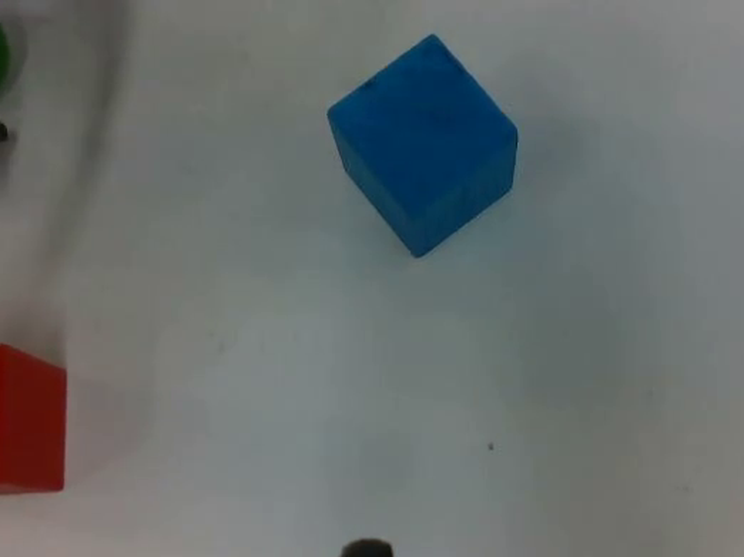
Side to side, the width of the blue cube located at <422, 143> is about 63 millimetres.
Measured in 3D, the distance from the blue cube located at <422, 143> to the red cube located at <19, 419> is 169 millimetres.
